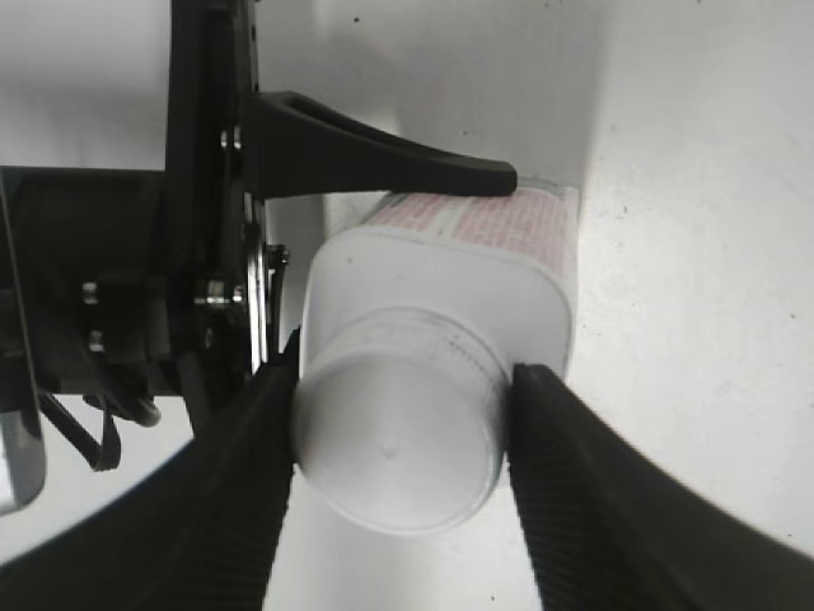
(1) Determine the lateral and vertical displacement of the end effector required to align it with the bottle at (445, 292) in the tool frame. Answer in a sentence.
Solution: The move is 0.8 centimetres to the right and 2.4 centimetres up.
